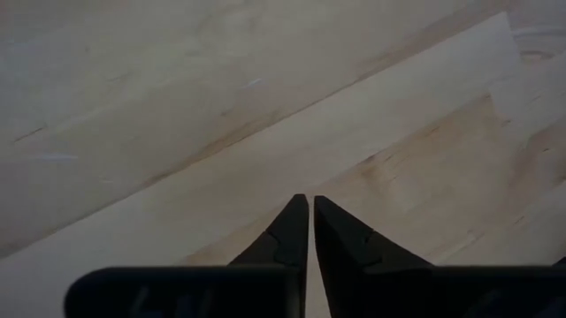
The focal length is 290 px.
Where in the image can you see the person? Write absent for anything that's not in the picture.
absent
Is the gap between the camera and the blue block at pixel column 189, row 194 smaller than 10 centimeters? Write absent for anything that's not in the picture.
absent
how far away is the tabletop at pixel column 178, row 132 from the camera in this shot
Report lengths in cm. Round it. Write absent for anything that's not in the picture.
16
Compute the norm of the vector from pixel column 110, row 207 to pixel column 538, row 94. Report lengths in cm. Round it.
30
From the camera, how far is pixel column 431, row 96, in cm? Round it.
20
